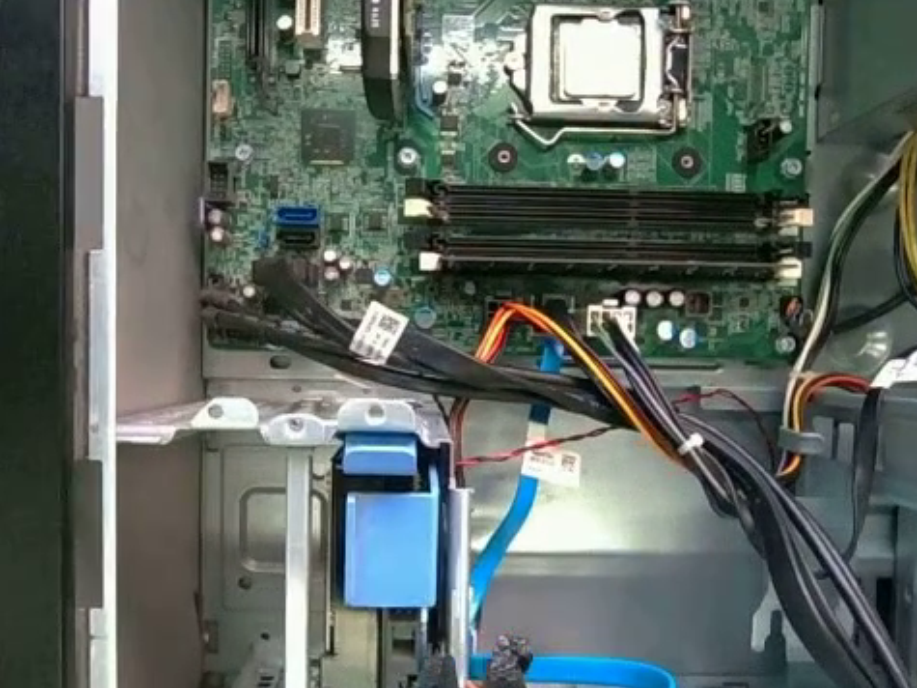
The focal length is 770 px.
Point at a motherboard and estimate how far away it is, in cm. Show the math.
Pixel: (470, 113)
Endpoints: (207, 127), (807, 140)
Size in the image = √((807 − 207)² + (140 − 127)²) = 600 px
Actual size ≈ 24.4 cm
Depth = focal length × actual size ÷ size in the image = 770 × 24.4 ÷ 600 = 31.3 cm
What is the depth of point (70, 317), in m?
0.157
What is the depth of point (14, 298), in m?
0.154
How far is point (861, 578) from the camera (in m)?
0.324
